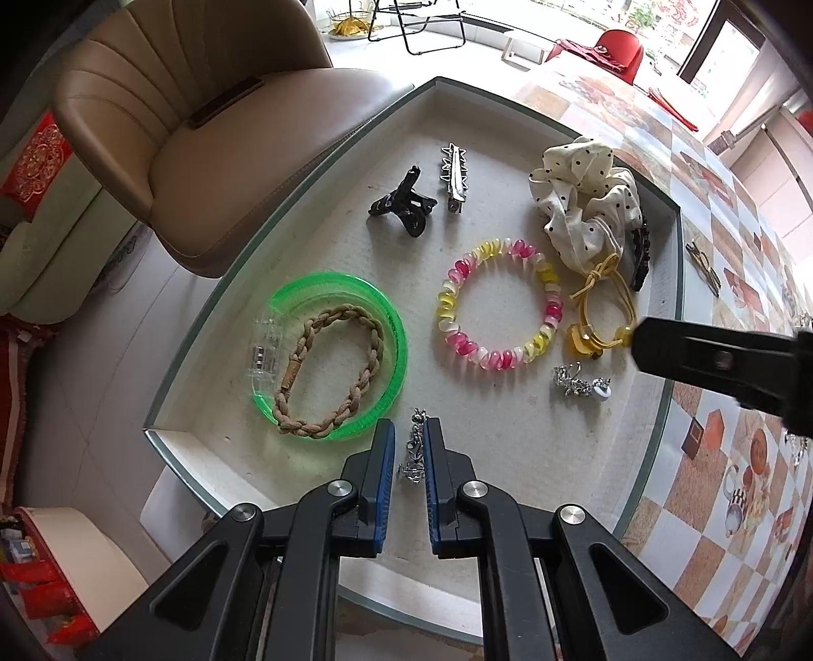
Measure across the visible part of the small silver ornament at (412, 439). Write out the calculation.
Actual size: about 3.3 cm
Edges: (411, 482), (414, 409)
Size in the image = sqrt((414 - 411)^2 + (482 - 409)^2) = 73 px
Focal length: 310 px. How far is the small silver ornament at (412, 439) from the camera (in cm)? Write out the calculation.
Distance = focal length * actual size / size in the image = 310 * 3.3 / 73 = 14.0 cm
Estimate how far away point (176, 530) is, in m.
0.115
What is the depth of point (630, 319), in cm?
15.7
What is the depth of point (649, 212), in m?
0.169
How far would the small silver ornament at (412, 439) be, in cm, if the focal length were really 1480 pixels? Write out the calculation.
Distance = focal length * actual size / size in the image = 1480 * 3.3 / 73 = 66.9 cm
